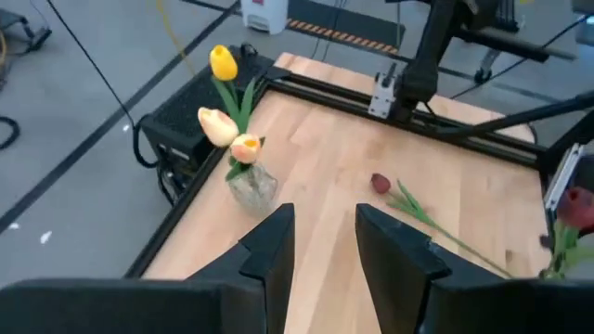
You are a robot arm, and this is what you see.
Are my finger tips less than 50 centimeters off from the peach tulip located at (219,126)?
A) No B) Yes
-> B)
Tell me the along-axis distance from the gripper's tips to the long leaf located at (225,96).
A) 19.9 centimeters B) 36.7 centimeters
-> B)
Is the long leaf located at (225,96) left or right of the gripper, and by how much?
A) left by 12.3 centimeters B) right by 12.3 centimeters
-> A)
